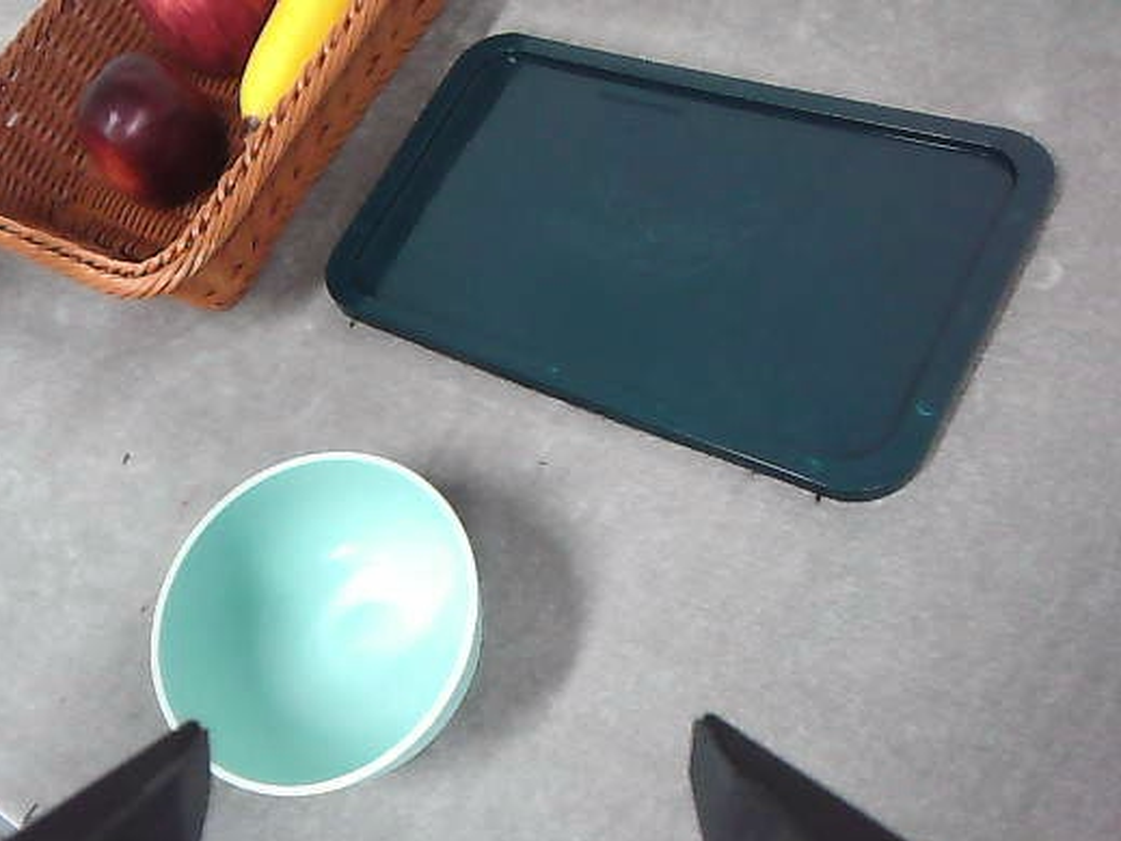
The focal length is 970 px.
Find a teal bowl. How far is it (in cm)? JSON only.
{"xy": [318, 604], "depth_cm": 39.4}
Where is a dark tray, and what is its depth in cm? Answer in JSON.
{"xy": [757, 271], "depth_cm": 38.7}
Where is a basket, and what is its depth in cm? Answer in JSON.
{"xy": [7, 178], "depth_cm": 50.7}
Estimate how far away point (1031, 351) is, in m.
0.347
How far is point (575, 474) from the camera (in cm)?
38.3
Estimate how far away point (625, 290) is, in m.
0.403
